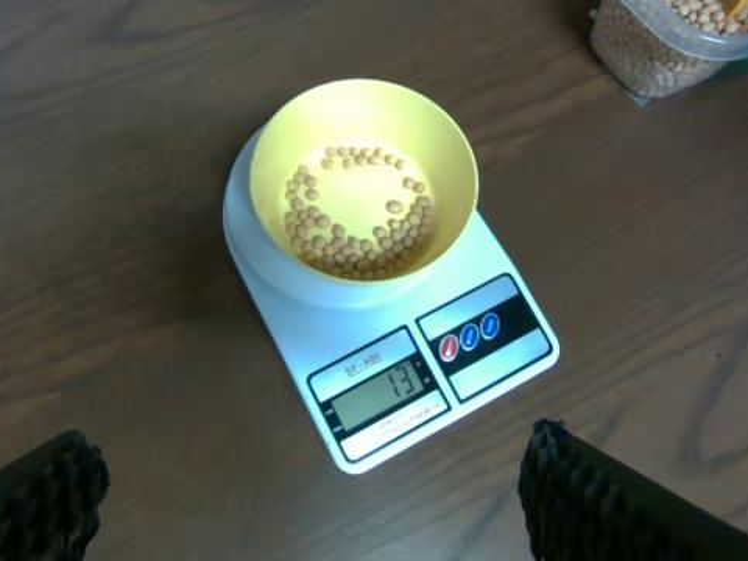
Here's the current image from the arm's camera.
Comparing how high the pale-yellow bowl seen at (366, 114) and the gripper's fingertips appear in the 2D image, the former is higher.
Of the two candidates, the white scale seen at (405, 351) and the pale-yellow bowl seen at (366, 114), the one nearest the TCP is the white scale.
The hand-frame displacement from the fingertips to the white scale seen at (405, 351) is 2.1 inches to the right, 3.8 inches down and 7.0 inches forward.
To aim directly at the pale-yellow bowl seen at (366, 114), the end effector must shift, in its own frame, up.
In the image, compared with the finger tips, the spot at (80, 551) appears lower.
